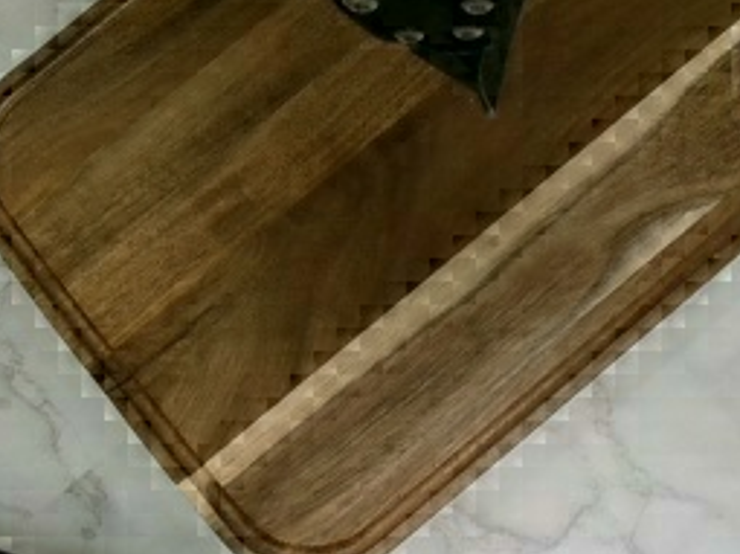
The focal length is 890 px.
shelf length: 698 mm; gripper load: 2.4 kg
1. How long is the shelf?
698 mm
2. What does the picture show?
It shows a wooden board on a white and grey marbled surface, with a dark, studded, pointed part at the top edge.
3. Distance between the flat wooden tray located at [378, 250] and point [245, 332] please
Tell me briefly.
~7.6 cm
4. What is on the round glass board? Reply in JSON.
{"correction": "The board is not round glass; it is wooden with straight sides and rounded corners.", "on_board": "No separate object is clearly resting on it; a dark pointed part with shiny round studs shows over it at the top."}
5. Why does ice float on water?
Ice is less dense than liquid water, so it floats.
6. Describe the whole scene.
A brown wooden board with a groove near its edge lies diagonally on a pale, marble-patterned surface. A light stripe runs along the wood grain. At the top, a dark pointed part with shiny round studs reaches into view.
